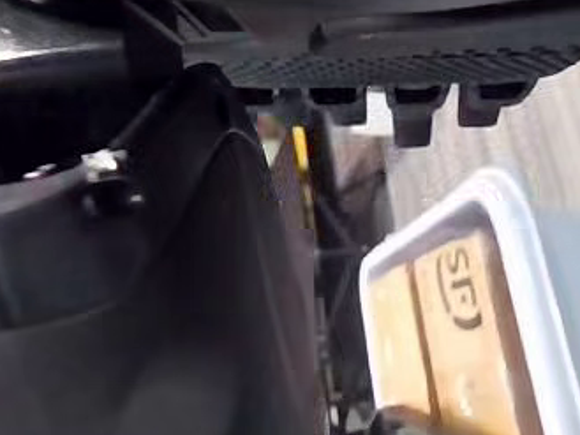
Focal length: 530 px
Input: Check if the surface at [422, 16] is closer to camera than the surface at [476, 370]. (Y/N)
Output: Y
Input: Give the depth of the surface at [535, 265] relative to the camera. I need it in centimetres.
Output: 41.0 cm
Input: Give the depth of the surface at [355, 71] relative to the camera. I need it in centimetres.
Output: 8.5 cm
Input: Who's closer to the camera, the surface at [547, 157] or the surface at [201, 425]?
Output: the surface at [201, 425]
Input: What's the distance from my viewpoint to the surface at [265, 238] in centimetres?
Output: 6.9 cm
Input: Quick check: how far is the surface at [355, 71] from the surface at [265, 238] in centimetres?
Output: 3.4 cm
